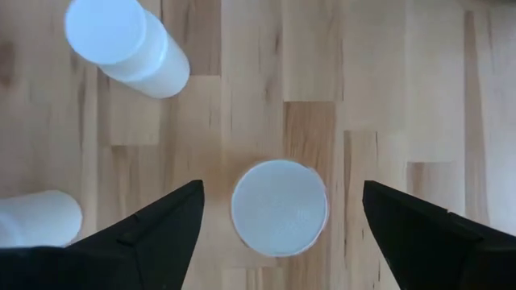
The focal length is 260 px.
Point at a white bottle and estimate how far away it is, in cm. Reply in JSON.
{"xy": [117, 35], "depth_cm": 11.1}
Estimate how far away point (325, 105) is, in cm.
18.6
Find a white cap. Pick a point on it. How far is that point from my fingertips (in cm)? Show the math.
Where the fingertips would meet: at (287, 190), depth ~ 10.9 cm
White cap: at (278, 200), depth ~ 11.6 cm
Ahead = object depth - fingertip depth = 11.6 - 10.9 = 0.7 cm
Right of the fingertips ~ -0.3 cm
Down from the fingertips ~ 0.6 cm
Straight-line distance = sqrt(ahead**2 + right**2 + down**2) = sqrt(0.7**2 + (-0.3)**2 + 0.6**2) = 1.0 cm
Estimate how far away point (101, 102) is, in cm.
18.1
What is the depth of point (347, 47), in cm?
18.7
